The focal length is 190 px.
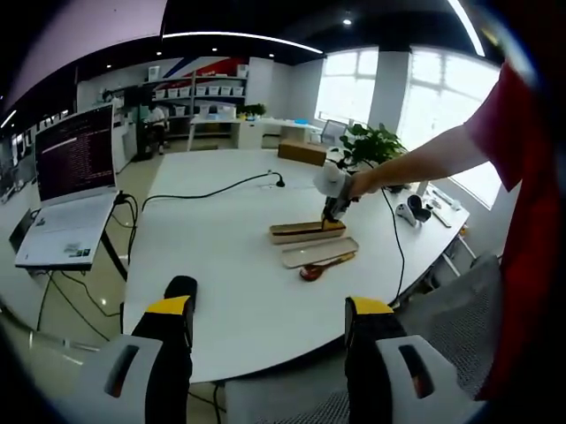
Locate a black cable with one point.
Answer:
(210, 195)

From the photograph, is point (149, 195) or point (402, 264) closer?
point (402, 264)

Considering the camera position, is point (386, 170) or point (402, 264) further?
point (402, 264)

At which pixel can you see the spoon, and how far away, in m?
(323, 268), 0.422 m

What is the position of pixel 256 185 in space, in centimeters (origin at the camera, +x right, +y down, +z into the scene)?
(-9.0, -11.5, 75.6)

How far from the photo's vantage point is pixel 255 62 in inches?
174.98

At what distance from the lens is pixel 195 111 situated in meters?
4.724

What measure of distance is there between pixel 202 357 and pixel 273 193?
1.959 ft

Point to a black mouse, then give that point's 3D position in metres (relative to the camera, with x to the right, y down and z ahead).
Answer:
(181, 284), at (-0.188, 0.138, 0.312)

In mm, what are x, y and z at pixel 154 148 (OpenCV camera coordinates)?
(-3193, -1687, 3852)

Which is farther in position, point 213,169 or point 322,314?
point 213,169

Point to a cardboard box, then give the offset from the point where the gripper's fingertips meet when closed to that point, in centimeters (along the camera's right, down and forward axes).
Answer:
(302, 152), offset (15.7, -43.6, 99.2)

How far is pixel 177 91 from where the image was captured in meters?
4.192

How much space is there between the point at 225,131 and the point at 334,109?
3014mm

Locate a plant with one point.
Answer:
(371,146)

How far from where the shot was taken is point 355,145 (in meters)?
1.030

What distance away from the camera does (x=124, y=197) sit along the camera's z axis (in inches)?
14.62

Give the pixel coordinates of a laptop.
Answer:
(71,185)

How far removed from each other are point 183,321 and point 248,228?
0.451 metres

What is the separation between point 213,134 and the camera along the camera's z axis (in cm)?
480.0

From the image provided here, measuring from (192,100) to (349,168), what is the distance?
5.545 meters

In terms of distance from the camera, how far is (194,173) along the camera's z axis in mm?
797

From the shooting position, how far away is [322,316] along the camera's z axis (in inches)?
12.60
